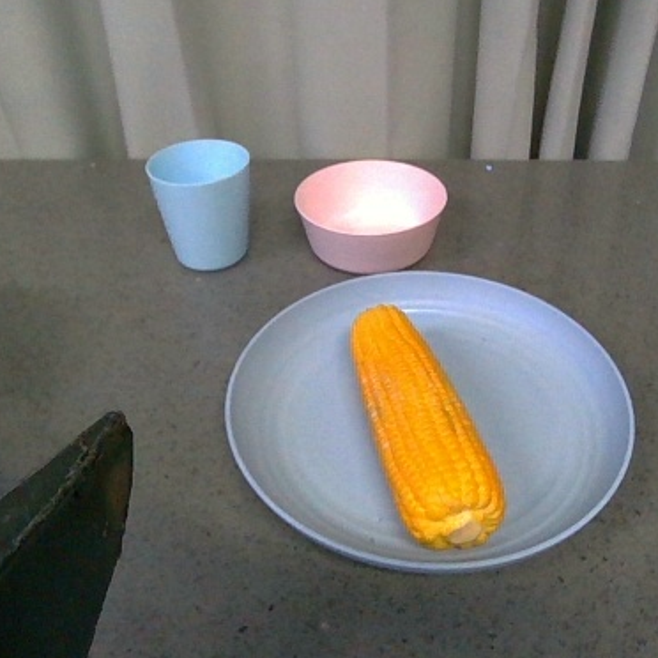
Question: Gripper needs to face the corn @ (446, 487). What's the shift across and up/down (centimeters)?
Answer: 3.0cm right, then 18.2cm down

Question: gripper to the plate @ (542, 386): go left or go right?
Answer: right

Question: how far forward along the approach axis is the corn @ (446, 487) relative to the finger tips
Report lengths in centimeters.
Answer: 15.8cm

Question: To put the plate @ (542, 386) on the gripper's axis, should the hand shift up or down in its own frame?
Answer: down

